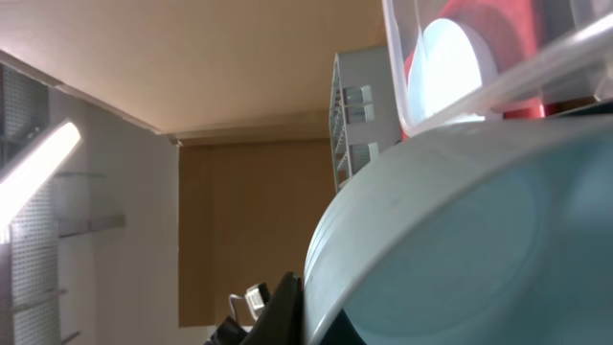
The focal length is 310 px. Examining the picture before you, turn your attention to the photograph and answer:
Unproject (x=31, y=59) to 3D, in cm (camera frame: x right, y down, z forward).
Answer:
(-57.8, -23.8, 65.4)

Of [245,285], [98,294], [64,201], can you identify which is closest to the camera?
[245,285]

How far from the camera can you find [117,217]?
2.31 metres

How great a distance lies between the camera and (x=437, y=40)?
1.026 ft

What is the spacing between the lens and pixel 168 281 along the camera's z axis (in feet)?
7.41

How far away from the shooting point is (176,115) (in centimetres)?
104.3

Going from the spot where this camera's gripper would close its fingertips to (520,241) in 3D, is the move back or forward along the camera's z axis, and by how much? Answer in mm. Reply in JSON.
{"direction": "forward", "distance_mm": 30}

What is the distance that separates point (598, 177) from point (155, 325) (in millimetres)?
2667

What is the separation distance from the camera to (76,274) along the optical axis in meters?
2.17

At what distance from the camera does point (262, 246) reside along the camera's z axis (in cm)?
115.5

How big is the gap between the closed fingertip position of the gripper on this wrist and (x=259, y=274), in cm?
111.6

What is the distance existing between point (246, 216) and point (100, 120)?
6.281 feet

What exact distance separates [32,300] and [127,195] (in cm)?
82.5

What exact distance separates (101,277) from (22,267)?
509 millimetres

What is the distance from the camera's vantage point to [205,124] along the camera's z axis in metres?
1.15

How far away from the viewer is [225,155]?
3.972 ft

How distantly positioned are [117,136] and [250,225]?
178.5 centimetres

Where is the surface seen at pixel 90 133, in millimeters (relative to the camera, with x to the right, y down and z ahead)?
(-1632, -295, 2361)

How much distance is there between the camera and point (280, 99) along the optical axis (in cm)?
96.8

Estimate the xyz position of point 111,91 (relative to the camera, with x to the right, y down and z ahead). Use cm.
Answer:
(-51.2, -21.5, 82.3)

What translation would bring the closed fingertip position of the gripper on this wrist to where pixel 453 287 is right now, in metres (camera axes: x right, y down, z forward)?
(0.062, 0.013, 0.033)

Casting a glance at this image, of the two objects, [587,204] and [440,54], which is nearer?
[587,204]

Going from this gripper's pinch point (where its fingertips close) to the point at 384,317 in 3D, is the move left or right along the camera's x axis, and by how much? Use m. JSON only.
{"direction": "right", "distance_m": 0.035}

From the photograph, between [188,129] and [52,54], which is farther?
[188,129]

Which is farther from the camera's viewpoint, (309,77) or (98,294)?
(98,294)

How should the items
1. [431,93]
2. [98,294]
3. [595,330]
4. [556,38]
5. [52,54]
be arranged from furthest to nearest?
[98,294] → [52,54] → [431,93] → [556,38] → [595,330]

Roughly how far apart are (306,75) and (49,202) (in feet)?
6.88
